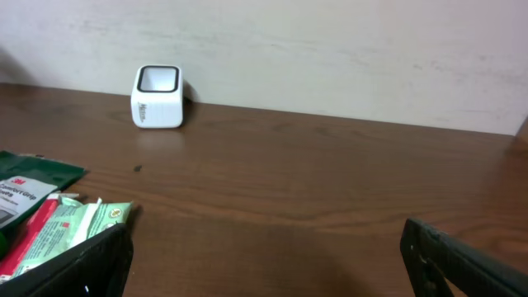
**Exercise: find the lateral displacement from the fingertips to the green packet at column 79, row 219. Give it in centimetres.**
left: 18.6 cm

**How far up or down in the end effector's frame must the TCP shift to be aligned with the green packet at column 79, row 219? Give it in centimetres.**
down: 10.8 cm

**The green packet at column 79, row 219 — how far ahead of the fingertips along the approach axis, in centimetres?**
around 14.1 cm

